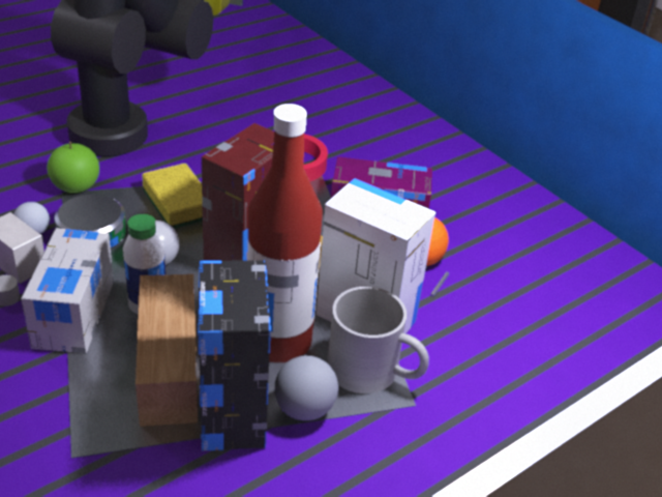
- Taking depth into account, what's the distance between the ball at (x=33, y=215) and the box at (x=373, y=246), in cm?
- 44.7 centimeters.
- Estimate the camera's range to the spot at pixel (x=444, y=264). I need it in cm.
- 117.5 centimeters.
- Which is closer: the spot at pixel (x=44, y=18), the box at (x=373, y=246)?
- The box at (x=373, y=246).
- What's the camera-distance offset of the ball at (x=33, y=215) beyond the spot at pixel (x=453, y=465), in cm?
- 20.8 centimeters.
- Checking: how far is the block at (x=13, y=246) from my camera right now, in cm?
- 106.2 centimeters.
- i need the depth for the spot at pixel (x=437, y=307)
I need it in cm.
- 111.1 centimeters.
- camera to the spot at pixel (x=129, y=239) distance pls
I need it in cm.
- 101.0 centimeters.
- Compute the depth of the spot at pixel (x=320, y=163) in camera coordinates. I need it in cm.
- 129.2 centimeters.
